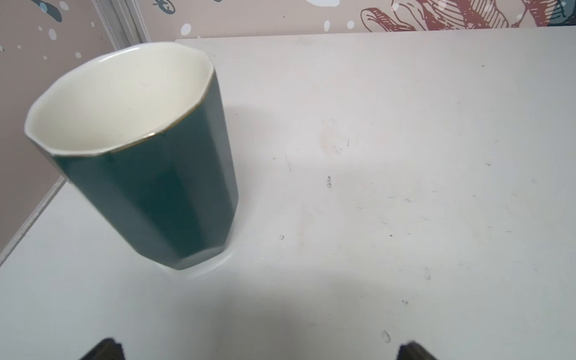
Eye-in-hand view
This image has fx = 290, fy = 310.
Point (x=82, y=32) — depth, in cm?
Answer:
~34.7 centimeters
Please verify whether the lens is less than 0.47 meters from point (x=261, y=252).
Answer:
Yes
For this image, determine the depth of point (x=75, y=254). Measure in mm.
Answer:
~199 millimeters
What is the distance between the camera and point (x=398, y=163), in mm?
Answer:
~241 millimeters
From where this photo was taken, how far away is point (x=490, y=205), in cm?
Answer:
~21.1 centimeters
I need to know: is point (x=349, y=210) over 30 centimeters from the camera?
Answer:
No
